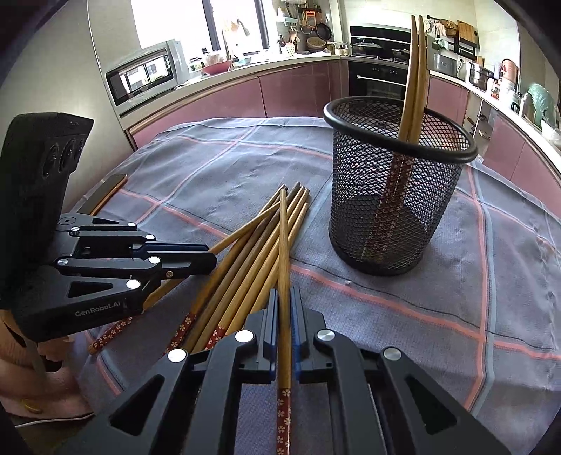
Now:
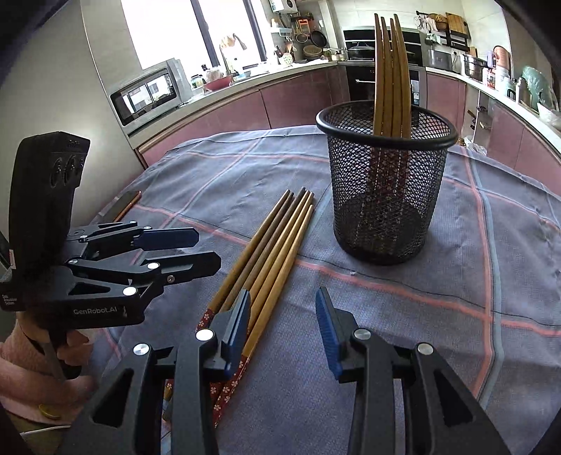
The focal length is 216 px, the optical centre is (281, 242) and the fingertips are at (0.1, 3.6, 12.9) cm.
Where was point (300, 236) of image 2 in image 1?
[292, 237]
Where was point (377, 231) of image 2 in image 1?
[376, 239]
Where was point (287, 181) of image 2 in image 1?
[281, 174]
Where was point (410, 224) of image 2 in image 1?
[411, 235]
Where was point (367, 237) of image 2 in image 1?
[365, 244]
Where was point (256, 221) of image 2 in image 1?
[245, 216]
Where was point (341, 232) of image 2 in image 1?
[337, 237]
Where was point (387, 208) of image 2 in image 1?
[389, 215]
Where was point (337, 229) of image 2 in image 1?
[333, 232]
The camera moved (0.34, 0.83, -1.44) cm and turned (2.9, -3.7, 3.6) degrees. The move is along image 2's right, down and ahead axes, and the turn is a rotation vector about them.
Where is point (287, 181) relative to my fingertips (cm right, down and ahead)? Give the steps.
In image 1: (281, 174)
Lens distortion: small
With the camera's turn undone = (281, 174) rotated by (-2.9, 3.7, -3.6) degrees = (291, 185)
Parallax in x = 291 - 287 = 4 px, too small to triangulate
Depth: about 24.5 cm
Right of the camera: about 0.7 cm
Down from the camera: about -7.1 cm
Offset = (right, down, depth) - fingertips = (0.7, -7.1, 24.5) - (0.1, 3.6, 12.9) = (0.6, -10.7, 11.6) cm
Would closing now pinch that exact spot? no
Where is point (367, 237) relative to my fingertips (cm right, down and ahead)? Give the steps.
In image 1: (365, 244)
Lens distortion: small
With the camera's turn undone = (365, 244) rotated by (-2.9, 3.7, -3.6) degrees = (382, 249)
Parallax in x = 382 - 367 = 15 px
Pixels from centre = 382 - 281 = 101 px
Depth = (focal length * move right - pixels from centre * move ahead) / parallax = (216 * 0.34 - 101 * (-1.44)) / 15 = (73.44 - (-145.44)) / 15 = 218.88 / 15 = 14.6 cm
Right of the camera: about 6.1 cm
Down from the camera: about -0.4 cm
Offset = (right, down, depth) - fingertips = (6.1, -0.4, 14.6) - (0.1, 3.6, 12.9) = (6.0, -4.0, 1.7) cm
Would closing now pinch that exact spot? no
